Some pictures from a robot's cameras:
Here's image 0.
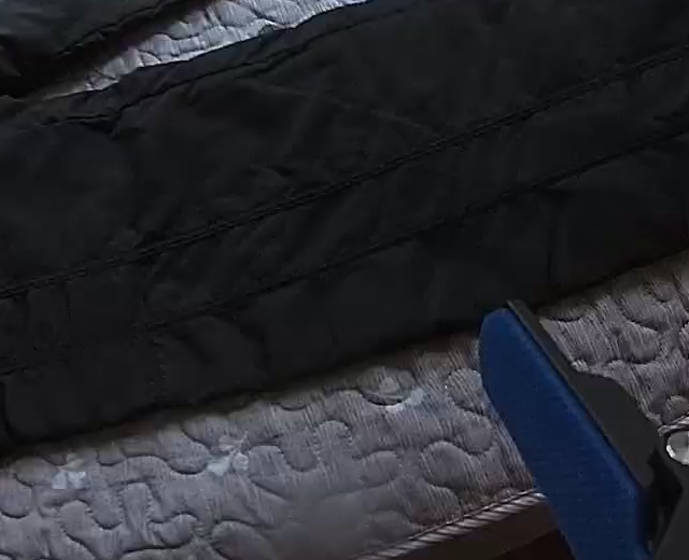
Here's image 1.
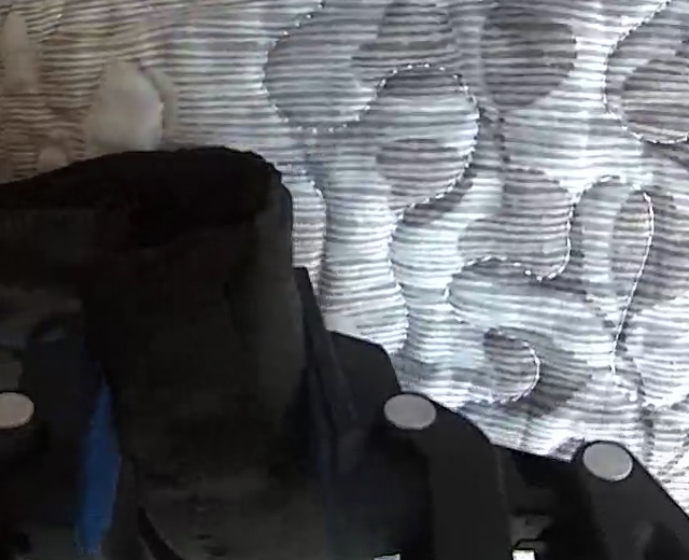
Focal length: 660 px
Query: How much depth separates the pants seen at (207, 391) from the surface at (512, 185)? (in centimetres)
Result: 2.4 cm
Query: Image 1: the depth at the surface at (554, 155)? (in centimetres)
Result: 12.7 cm
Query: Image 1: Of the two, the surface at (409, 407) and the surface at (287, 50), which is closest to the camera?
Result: The surface at (409, 407)
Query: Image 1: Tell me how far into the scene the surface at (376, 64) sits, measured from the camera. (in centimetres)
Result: 13.0 cm
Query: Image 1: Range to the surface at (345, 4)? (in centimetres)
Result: 12.7 cm
